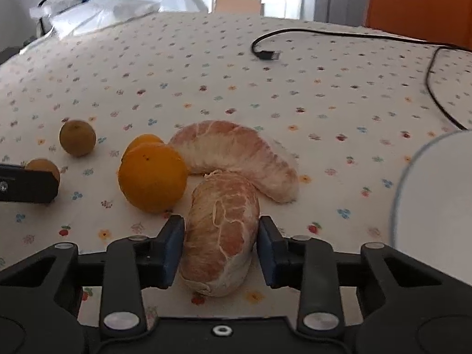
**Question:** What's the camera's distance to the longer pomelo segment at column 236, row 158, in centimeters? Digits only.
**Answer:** 20.3

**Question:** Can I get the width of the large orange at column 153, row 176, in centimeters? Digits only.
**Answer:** 4.1

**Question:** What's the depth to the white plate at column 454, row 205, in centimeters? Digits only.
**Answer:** 15.7

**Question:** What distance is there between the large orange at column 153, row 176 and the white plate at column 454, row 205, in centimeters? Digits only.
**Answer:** 16.7

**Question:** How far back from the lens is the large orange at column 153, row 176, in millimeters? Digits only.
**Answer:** 169

